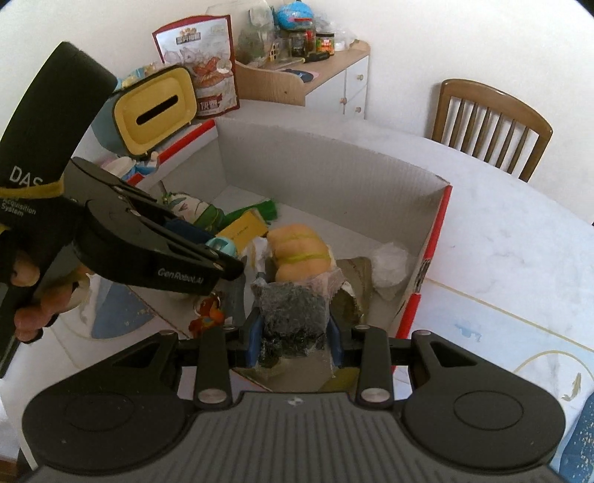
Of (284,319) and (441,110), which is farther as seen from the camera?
(441,110)

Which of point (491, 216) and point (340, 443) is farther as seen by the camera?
point (491, 216)

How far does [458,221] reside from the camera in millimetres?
328

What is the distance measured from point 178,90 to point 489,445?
0.581 m

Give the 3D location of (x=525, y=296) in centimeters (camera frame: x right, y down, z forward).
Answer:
(28.4, 5.9, 25.0)

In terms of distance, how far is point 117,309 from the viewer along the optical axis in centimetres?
27.0

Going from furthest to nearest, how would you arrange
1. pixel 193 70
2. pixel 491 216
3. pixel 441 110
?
pixel 441 110
pixel 193 70
pixel 491 216

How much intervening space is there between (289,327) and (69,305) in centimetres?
14.0

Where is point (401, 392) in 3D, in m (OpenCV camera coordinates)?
(0.093, 0.124, 0.205)

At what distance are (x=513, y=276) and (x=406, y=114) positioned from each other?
3.131 feet

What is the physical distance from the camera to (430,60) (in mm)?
767

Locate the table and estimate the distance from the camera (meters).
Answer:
(501, 230), 0.313 meters

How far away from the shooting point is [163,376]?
2.52 inches

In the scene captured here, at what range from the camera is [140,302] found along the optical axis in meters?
0.275

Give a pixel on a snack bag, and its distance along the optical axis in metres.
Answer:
(208, 86), 0.479 metres

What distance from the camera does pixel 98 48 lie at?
36.1cm

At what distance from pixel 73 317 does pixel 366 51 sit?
113.9cm

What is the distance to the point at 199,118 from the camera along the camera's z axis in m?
0.532

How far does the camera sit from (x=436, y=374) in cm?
6.0

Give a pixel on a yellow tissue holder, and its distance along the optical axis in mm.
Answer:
[156,108], 410 mm
